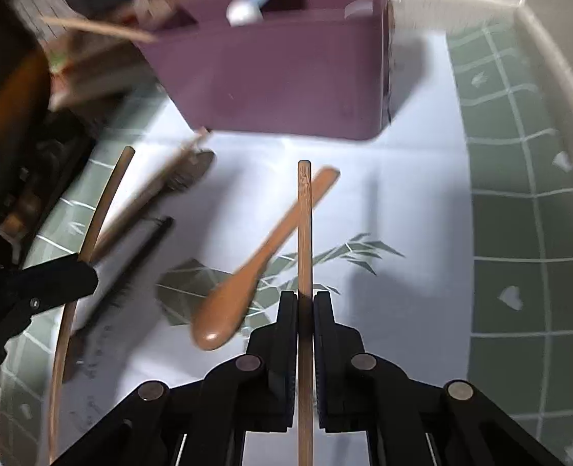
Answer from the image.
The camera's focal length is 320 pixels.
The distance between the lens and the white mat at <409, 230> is 0.185 m.
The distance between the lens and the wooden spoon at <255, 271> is 0.197 m.
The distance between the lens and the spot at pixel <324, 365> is 0.080 m.
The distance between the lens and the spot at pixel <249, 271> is 0.198 m.
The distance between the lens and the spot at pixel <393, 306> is 0.168 m.
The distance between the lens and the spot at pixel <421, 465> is 0.043 m.
